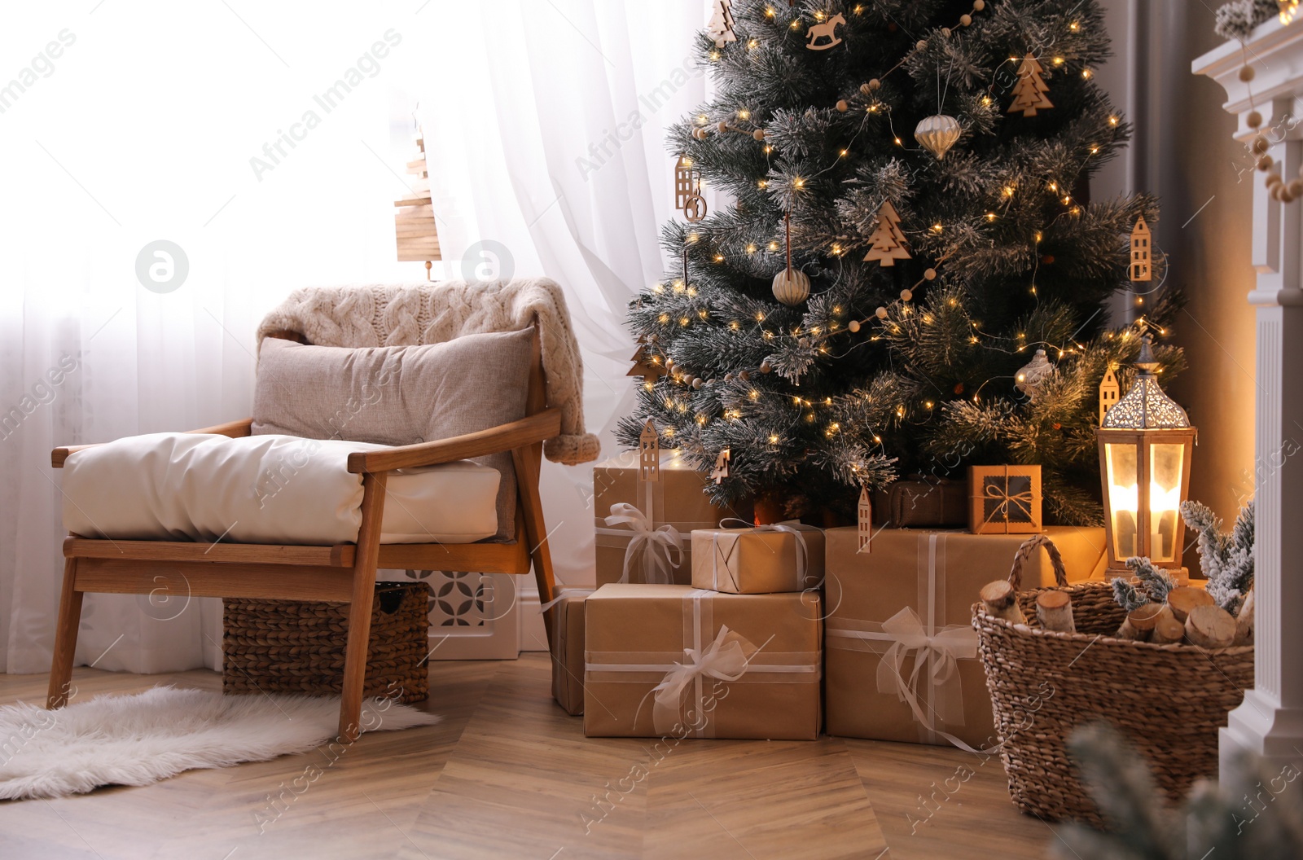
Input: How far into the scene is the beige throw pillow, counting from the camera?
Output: ~2.67 m
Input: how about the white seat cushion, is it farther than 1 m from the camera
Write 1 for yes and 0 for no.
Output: 1
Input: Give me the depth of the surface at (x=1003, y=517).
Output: ~2.24 m
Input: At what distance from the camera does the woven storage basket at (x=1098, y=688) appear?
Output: ~1.88 m
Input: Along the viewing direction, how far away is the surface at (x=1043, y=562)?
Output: ~2.15 m
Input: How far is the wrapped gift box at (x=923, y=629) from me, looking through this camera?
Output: ~2.23 m
